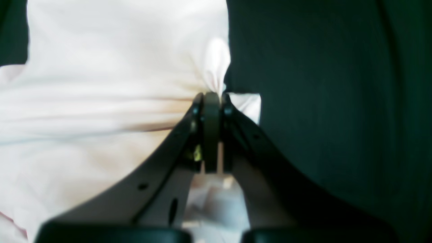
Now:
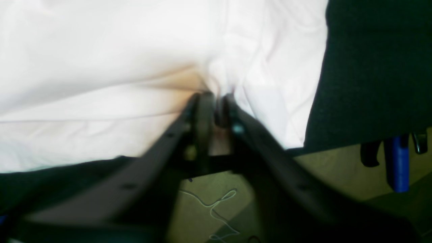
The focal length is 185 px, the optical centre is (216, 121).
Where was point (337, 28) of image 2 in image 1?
out of view
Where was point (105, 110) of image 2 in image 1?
out of view
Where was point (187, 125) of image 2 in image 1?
on the gripper
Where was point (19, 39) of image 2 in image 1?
out of view
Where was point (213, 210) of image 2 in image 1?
out of view
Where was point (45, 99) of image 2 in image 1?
out of view
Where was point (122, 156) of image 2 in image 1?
out of view
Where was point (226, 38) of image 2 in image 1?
out of view
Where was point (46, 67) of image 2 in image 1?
out of view
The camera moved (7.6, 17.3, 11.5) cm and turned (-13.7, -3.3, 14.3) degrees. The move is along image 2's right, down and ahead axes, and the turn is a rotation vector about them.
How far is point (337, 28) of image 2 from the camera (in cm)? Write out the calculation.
Same point in image 1: out of view, so can't triangulate
Depth by eye: about 11.3 cm
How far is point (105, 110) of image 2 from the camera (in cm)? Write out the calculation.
Same point in image 1: out of view, so can't triangulate
Depth by eye: about 11.8 cm
